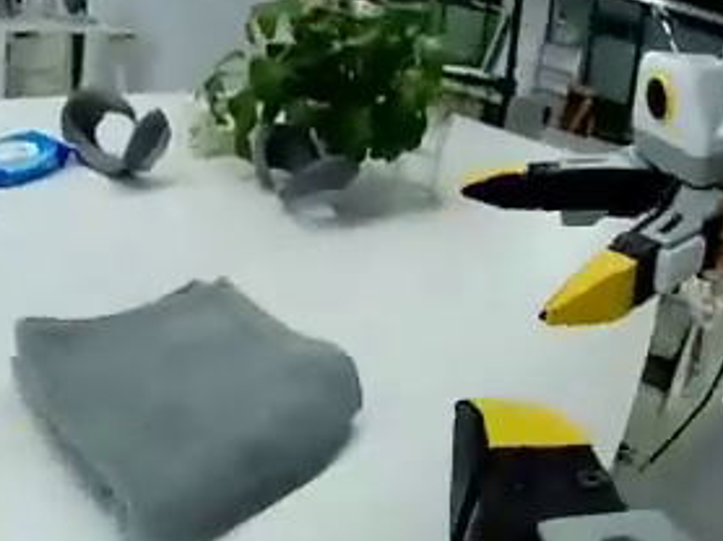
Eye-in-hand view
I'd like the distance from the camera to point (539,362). 20.6in
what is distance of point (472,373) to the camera 19.1in
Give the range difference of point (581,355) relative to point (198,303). 6.0in
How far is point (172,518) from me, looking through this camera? 9.9in
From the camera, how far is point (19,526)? 8.9in
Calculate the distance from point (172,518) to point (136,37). 138.5in
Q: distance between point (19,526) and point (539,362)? 17.9in
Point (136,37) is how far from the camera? 121.3in
